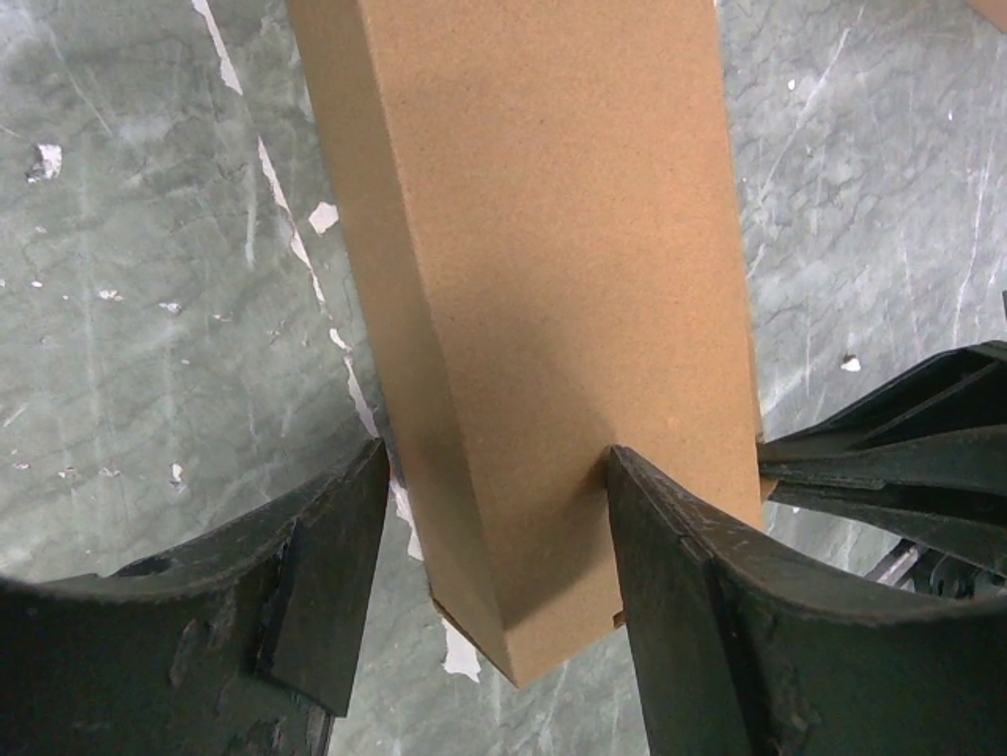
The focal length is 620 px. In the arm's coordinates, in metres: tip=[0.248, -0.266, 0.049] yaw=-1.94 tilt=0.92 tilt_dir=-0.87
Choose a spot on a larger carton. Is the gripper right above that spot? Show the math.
Larger carton: pixel (529, 156)
Where the gripper would land: (507, 459)
Error right in the image: about -0.004 m
Error up in the image: about 0.067 m
Image right, in the arm's axes = (cos(yaw), sin(yaw)) = (cos(-1.94), sin(-1.94)) = (-0.361, -0.933)
Image up, in the arm's axes = (-sin(yaw), cos(yaw)) = (0.933, -0.361)
Move = error right * image right + error up * image up = -0.004 * (-0.361, -0.933) + 0.067 * (0.933, -0.361) = (0.064, -0.020) m
Goal = tip + move = (0.248, -0.266) + (0.064, -0.020) = (0.312, -0.286) m
Distance to move = sqrt(0.064^2 + (-0.020)^2) = 0.067 m
Lined up (within 0.02 m)? 0.067 >= 0.02, so no
